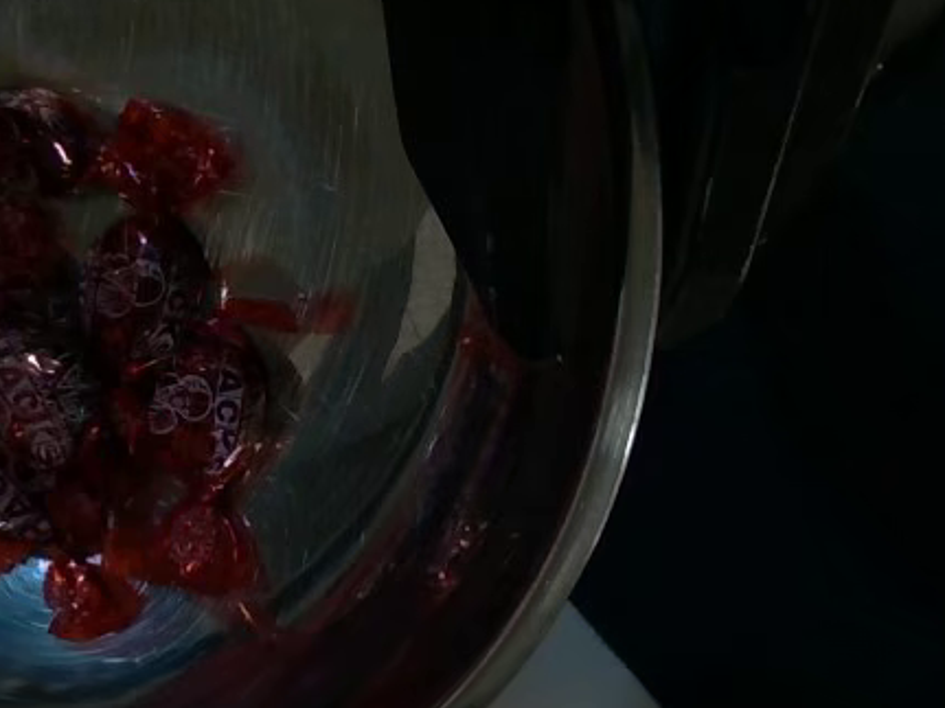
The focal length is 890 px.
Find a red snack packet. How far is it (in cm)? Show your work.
Position in the image: (163, 161)
Opposite edges: (115, 133), (217, 190)
Span in pixels = sqrt((217 - 115)^2 + (190 - 133)^2) = 117 px
Actual span ≈ 1.7 cm
Depth = focal length * actual span / span in pixels = 890 * 1.7 / 117 = 12.9 cm
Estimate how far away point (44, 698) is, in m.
0.15
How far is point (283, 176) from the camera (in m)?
0.13
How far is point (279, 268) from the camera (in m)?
0.14
